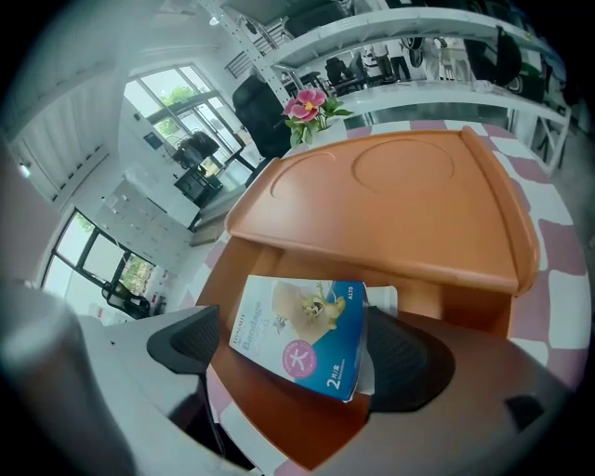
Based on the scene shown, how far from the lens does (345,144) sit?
0.140 m

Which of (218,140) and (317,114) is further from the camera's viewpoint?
(218,140)

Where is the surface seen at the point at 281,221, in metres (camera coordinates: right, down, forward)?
(-0.013, -0.015, 0.126)

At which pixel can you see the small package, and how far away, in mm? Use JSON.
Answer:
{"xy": [303, 325], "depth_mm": 108}

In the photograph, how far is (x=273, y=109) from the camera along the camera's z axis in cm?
87.9

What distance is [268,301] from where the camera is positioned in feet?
0.451

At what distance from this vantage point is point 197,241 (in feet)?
7.103

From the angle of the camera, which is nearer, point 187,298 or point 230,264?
point 230,264

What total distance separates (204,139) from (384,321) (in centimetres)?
459.9

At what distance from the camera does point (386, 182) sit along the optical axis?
0.287 ft

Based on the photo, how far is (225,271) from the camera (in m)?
0.170

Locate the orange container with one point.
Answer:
[278,414]

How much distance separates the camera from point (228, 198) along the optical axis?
208.1 cm

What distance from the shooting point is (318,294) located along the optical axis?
0.381 feet

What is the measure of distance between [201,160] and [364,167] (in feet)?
13.641

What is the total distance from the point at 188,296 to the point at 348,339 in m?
0.350

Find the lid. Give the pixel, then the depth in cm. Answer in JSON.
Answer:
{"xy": [399, 201], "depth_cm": 7.5}

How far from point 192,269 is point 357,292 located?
2.481m

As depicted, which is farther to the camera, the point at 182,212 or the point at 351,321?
the point at 182,212

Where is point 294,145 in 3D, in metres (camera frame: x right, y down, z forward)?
(-0.003, -0.182, 0.246)
